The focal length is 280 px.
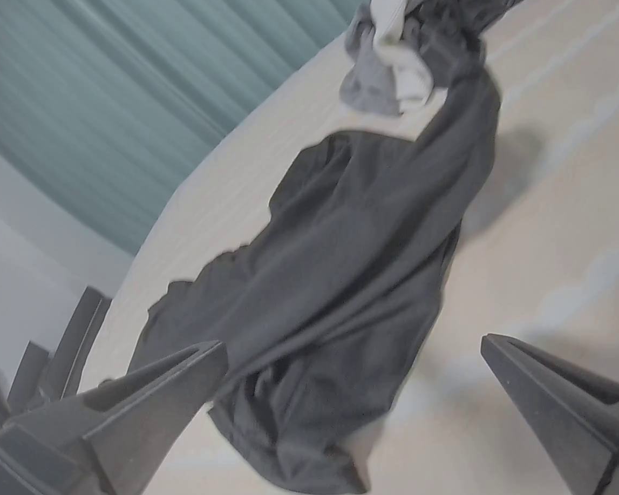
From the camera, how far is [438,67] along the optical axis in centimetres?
23.4

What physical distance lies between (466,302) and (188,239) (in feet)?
2.012

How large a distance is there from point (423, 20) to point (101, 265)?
9.365 feet

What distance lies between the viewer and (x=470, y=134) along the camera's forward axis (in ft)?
0.395

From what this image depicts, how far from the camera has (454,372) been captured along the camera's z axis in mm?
122

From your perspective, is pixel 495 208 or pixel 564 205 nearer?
pixel 564 205

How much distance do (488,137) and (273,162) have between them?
1.371 ft

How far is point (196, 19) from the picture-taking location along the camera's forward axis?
1155 millimetres

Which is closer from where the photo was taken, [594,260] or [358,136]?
[594,260]

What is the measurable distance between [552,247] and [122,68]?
2.044 meters

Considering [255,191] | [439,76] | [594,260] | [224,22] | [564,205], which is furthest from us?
[224,22]

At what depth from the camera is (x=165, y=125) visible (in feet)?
5.296

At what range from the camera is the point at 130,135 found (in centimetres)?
165.9

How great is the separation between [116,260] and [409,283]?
2888 mm

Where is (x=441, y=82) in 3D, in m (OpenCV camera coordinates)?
(0.137, -0.172, 0.242)

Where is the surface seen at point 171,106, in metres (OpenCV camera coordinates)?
(-0.882, -0.837, 1.521)

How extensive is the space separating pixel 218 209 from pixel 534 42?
23.39 inches

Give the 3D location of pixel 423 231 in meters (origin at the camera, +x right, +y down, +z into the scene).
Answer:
(0.063, -0.008, 0.147)

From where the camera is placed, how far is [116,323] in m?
0.791

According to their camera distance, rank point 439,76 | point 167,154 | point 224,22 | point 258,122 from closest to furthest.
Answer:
1. point 439,76
2. point 258,122
3. point 224,22
4. point 167,154

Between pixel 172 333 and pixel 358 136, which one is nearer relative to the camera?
pixel 358 136

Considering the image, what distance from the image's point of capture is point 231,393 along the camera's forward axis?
0.688ft

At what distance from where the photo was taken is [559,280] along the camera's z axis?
0.333 feet
